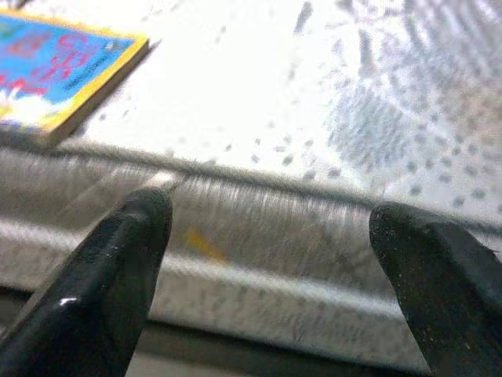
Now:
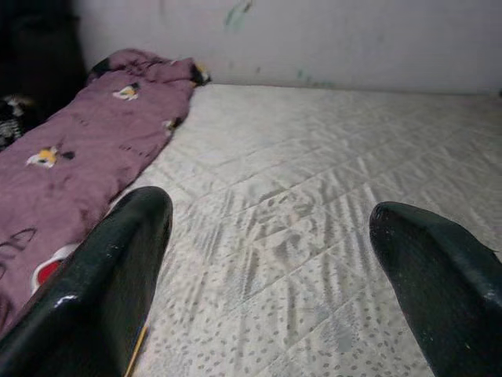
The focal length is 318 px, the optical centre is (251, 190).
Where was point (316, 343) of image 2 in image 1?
[405, 78]
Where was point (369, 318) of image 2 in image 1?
[480, 68]
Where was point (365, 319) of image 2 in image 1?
[476, 68]
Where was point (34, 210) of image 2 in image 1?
out of view
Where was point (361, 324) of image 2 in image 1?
[471, 72]
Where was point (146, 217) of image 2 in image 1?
on the gripper
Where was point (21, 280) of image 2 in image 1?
out of view
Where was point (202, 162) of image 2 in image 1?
out of view
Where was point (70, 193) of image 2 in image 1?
out of view
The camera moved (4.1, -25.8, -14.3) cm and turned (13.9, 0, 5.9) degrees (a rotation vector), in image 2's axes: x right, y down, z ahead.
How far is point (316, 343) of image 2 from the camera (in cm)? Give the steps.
In image 1: (405, 78)
Lens distortion: small
Corrected for the turn = (405, 78) rotated by (-13.9, 0, -5.9) degrees = (388, 145)
Parallax in y = 145 - 343 = -198 px
Pixels from centre = 145 - 190 = -45 px
Depth = (focal length * move down - pixels from centre * move ahead) / parallax = (318 * (-25.8) - (-45) * (-14.3)) / (-198) = (-8204.4 - 643.5) / (-198) = -8847.9 / (-198) = 44.7 cm
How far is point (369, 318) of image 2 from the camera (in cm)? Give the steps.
In image 1: (480, 68)
Lens distortion: small
Corrected for the turn = (480, 68) rotated by (-13.9, 0, -5.9) degrees = (456, 129)
Parallax in y = 129 - 318 = -189 px
Pixels from centre = 129 - 190 = -61 px
Depth = (focal length * move down - pixels from centre * move ahead) / parallax = (318 * (-25.8) - (-61) * (-14.3)) / (-189) = (-8204.4 - 872.3) / (-189) = -9076.7 / (-189) = 48.0 cm
